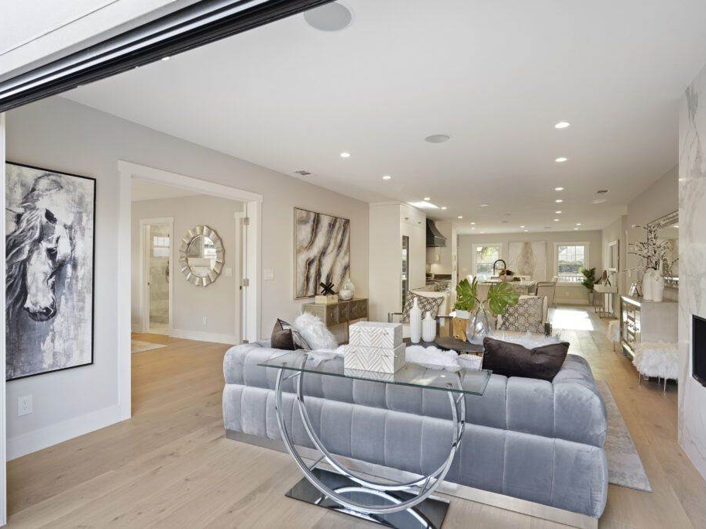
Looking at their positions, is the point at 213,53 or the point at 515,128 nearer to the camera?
the point at 213,53

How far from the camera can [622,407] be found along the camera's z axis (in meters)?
3.60

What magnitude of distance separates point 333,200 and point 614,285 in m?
7.80

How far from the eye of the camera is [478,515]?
2057mm

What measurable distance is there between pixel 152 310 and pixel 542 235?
12.2 meters

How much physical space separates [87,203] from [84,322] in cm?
93

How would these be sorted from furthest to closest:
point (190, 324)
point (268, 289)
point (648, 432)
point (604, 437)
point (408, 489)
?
1. point (190, 324)
2. point (268, 289)
3. point (648, 432)
4. point (408, 489)
5. point (604, 437)

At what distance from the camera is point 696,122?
2597 mm

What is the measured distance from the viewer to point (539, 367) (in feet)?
7.17

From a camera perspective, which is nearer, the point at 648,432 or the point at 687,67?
the point at 687,67

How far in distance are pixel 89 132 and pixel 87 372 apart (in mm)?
1908

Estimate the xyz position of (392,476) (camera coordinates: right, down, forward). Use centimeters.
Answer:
(23, 125, 236)

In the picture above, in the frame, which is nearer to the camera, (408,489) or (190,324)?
(408,489)

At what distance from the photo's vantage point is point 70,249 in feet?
10.1

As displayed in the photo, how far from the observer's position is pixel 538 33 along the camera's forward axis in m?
2.13

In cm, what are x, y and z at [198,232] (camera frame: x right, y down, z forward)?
(-263, -54, 691)

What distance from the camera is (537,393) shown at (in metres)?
2.00

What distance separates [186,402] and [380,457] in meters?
2.24

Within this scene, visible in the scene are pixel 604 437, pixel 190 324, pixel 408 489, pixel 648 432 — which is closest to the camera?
pixel 604 437

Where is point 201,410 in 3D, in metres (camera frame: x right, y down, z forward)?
(-1.34, 1.30, 3.60)

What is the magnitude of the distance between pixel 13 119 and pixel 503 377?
3.55 meters

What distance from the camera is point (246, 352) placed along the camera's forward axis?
114 inches

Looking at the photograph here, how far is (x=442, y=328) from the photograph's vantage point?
5955mm
